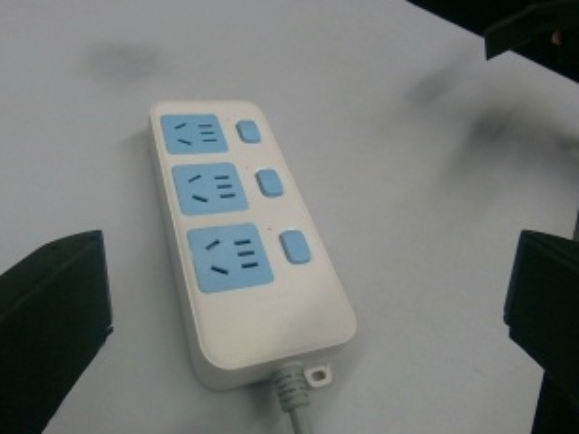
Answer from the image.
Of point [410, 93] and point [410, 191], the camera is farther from point [410, 93].
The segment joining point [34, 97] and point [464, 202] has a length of 30.6 cm.
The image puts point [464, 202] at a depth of 30.3 cm.
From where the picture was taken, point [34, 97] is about 26.1 cm away.
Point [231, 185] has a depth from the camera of 21.4 cm.
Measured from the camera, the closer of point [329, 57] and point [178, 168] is point [178, 168].
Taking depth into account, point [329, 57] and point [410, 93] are 8.3 cm apart.
